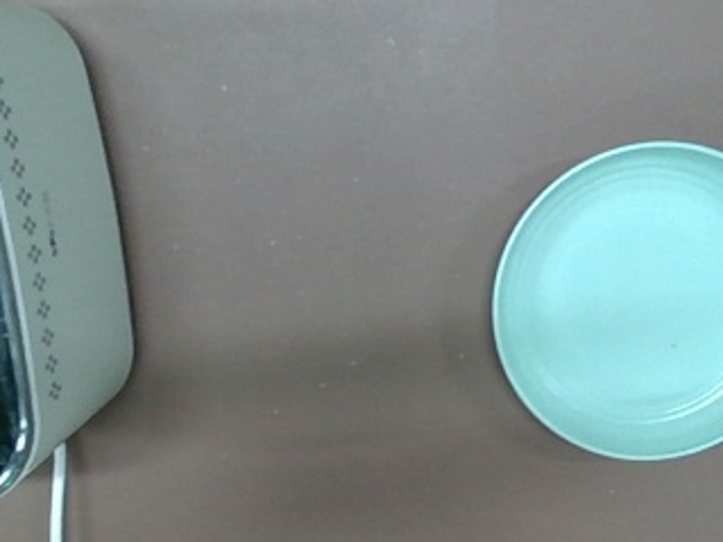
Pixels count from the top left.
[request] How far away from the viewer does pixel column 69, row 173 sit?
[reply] The depth is 47.2 cm.
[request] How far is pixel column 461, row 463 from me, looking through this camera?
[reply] Roughly 57.3 cm.
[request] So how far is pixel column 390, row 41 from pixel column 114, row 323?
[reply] That's roughly 23.5 cm.
